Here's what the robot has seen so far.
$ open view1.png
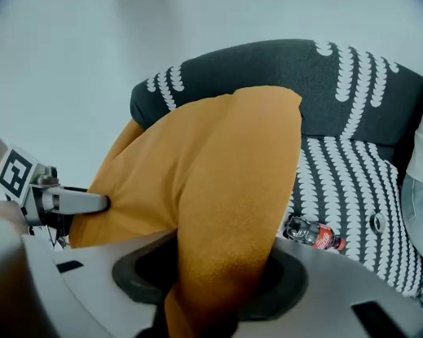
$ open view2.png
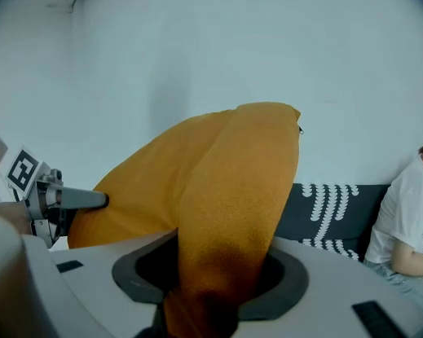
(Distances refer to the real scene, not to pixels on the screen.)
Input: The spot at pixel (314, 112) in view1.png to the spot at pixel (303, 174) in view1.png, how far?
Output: 19.9 cm.
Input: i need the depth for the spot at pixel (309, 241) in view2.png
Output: 51.3 cm.
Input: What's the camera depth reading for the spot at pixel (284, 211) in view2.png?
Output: 52.6 cm.
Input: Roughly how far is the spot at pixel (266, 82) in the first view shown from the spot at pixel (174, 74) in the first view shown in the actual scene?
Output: 31.4 cm.
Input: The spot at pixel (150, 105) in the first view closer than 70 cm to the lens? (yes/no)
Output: Yes.
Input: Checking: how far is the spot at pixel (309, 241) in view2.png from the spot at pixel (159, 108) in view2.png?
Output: 107.9 cm.
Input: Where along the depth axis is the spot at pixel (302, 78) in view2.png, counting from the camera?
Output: 33.4 cm.
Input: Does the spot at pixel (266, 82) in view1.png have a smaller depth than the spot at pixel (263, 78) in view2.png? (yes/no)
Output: Yes.
